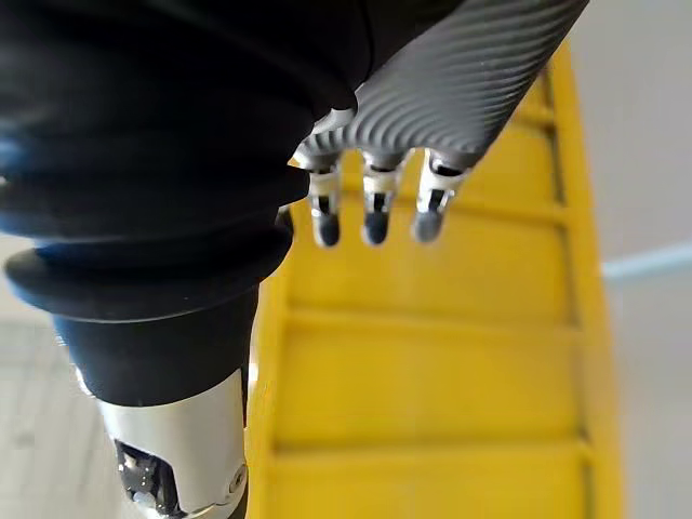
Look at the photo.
Give me the range from the camera to the surface at (397, 137). Give it in cm. -> 10 cm
In three-dimensional space, how far apart are the surface at (156, 356) and the surface at (527, 71) in cm? -> 10 cm
How far into the scene is the surface at (461, 38), counting from the camera in cm? -> 6 cm
